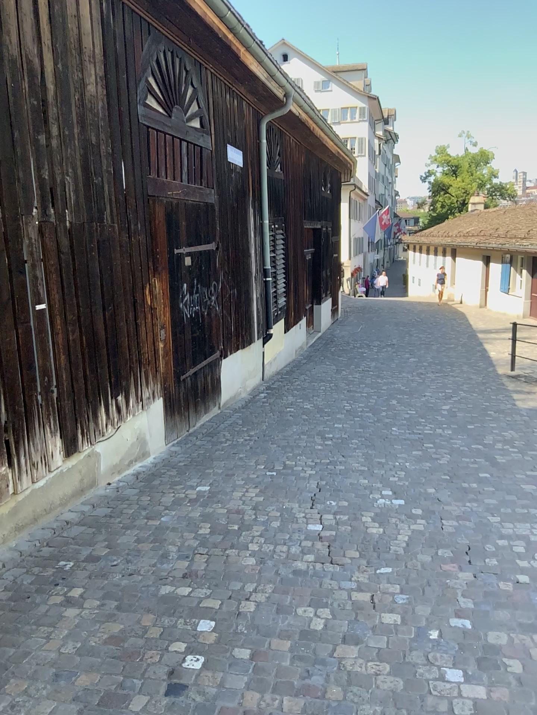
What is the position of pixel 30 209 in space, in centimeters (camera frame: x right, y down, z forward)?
(-153, -94, 383)

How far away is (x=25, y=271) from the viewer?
3.84m

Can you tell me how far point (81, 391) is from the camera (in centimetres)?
455

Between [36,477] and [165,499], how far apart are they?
3.30ft

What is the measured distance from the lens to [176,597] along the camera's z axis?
3.11 m

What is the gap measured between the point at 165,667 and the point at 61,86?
383 centimetres

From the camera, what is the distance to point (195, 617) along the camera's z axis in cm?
293

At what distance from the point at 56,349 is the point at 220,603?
2143 millimetres

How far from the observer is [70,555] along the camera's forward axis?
143 inches

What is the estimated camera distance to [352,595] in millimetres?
3121

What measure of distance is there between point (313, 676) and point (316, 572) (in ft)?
3.05

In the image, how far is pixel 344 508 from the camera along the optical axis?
14.4 feet

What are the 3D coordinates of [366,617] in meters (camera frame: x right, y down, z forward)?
(0.47, 1.27, 2.90)

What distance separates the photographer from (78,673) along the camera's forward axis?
250 cm

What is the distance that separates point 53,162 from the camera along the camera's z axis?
13.6 ft

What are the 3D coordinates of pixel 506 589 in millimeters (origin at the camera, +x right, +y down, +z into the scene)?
(1252, 1239, 3160)
